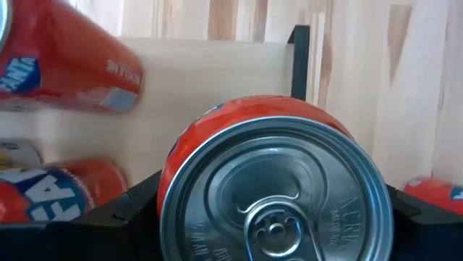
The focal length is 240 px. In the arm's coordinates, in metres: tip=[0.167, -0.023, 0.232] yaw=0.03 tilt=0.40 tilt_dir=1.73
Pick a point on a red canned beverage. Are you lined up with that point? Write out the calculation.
Red canned beverage: pixel (275, 180)
Going straight down, the gripper lands at: (254, 173)
Offset right in the picture: about 0.004 m
Offset up in the picture: about 0.003 m
Picture right, in the arm's axes = (cos(yaw), sin(yaw)) = (cos(0.03), sin(0.03)) = (1.000, 0.030)
Picture up, in the arm's axes = (-sin(yaw), cos(yaw)) = (-0.030, 1.000)
Move = offset right * picture right + offset up * picture up = 0.004 * (1.000, 0.030) + 0.003 * (-0.030, 1.000) = (0.004, 0.003) m
Target = tip + move = (0.167, -0.023) + (0.004, 0.003) = (0.171, -0.020) m
Distance to move = sqrt(0.004^2 + 0.003^2) = 0.005 m
Lined up (within 0.02 m)? 0.005 < 0.02, so yes
